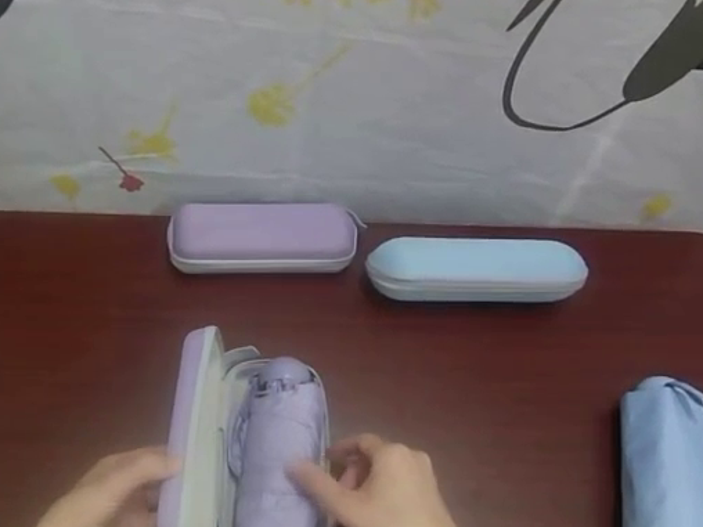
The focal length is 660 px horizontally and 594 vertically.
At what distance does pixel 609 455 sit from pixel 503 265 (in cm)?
19.6

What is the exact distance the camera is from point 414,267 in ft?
1.985

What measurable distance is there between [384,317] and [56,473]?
1.049ft

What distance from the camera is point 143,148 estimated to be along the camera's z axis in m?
0.587

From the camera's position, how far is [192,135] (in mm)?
579

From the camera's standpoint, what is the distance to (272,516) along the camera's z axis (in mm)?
447

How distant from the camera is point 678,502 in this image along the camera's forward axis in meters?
0.496

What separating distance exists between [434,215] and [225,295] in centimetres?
24.2

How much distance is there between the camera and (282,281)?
640 millimetres

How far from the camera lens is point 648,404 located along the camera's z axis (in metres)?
0.561

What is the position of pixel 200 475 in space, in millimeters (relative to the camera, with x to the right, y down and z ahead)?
(-112, 175, 477)

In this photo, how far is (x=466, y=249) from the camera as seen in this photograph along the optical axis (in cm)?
61.7

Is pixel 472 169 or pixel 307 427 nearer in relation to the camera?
pixel 307 427

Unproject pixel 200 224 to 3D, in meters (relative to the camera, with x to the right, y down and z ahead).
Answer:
(-0.138, -0.039, 0.592)

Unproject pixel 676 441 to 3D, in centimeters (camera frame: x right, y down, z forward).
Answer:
(24.6, 15.2, 53.1)

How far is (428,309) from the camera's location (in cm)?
63.1

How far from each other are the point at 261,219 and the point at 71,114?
0.628 ft

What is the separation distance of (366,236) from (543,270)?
0.584 ft

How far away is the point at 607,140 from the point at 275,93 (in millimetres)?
307
